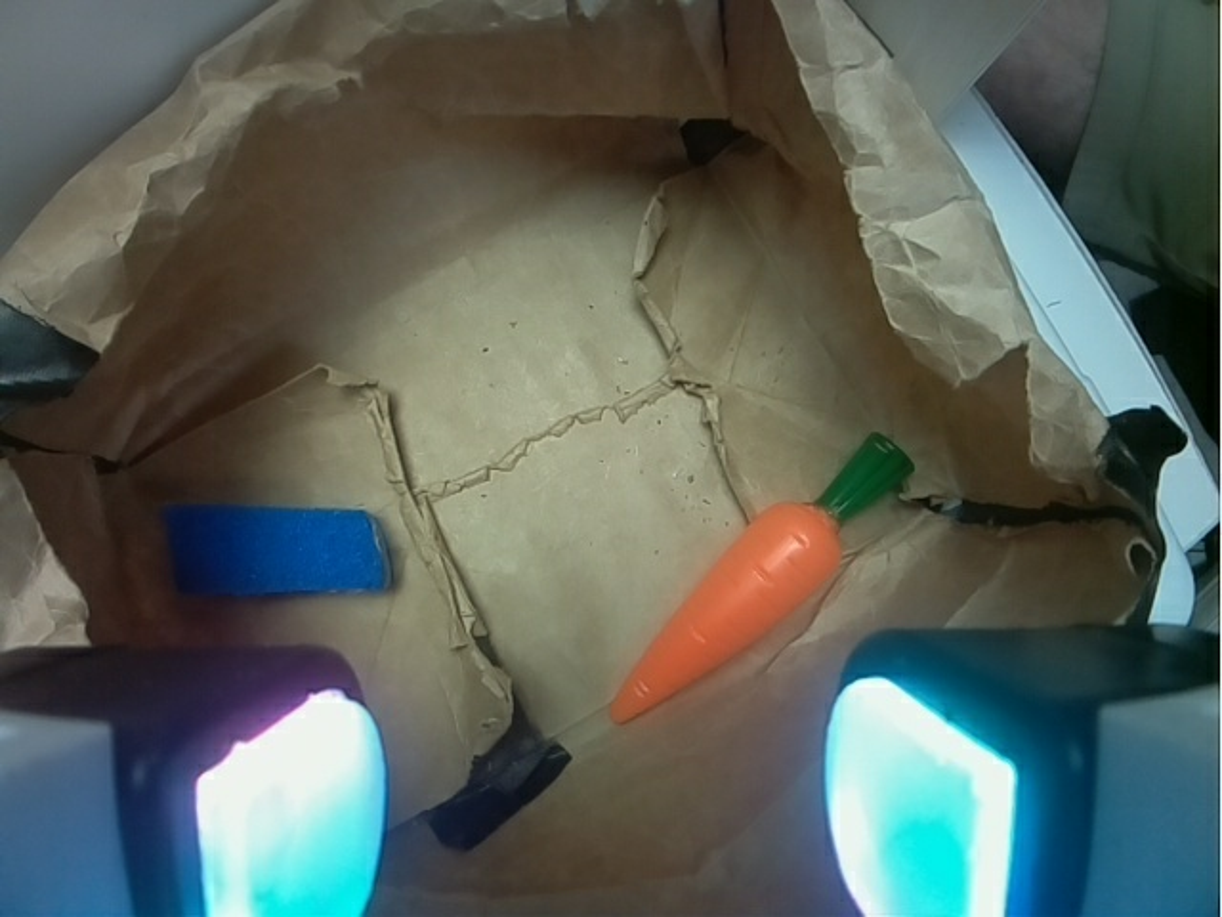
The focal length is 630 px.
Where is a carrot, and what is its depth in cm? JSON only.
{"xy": [736, 612], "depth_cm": 20.2}
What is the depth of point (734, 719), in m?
0.208
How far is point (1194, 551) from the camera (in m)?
0.227
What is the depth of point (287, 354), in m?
0.224
